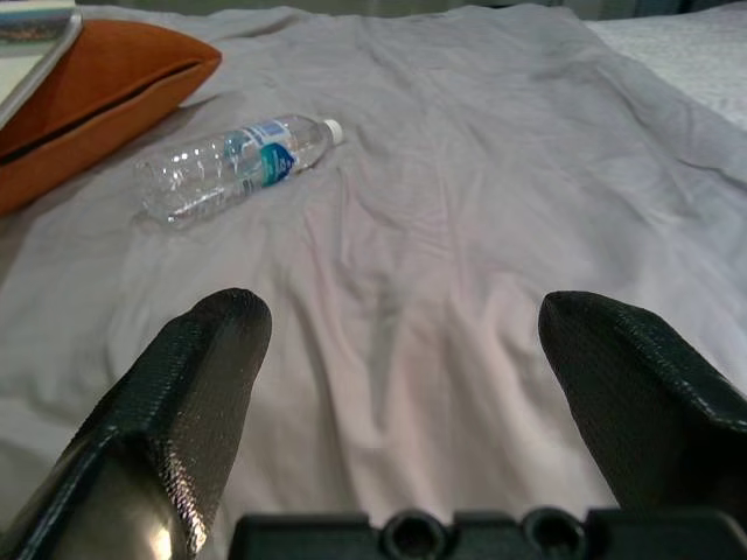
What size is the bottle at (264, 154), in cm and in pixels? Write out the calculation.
Actual size ≈ 20.9 cm
Endpoints: (141, 199), (340, 127)
Apparent size = √((340 − 141)² + (199 − 127)²) = 212 px
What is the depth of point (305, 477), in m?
0.27
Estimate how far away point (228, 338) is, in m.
0.08
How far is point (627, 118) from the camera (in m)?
0.48
